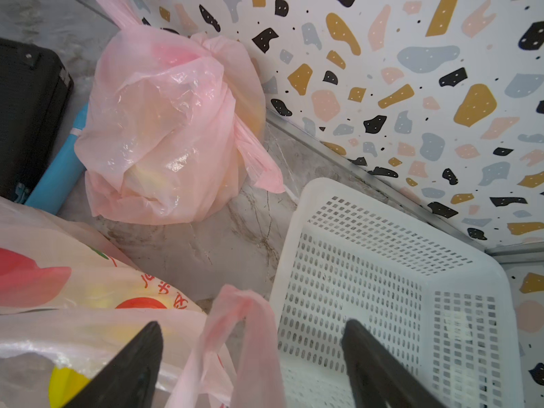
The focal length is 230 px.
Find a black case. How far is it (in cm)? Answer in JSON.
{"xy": [1, 82], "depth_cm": 28.3}
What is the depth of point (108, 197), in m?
0.268
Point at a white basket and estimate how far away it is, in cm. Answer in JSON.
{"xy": [368, 265], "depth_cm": 40.0}
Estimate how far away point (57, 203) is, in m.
0.297
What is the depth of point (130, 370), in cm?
7.1
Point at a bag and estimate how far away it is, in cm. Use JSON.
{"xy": [169, 146], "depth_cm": 23.5}
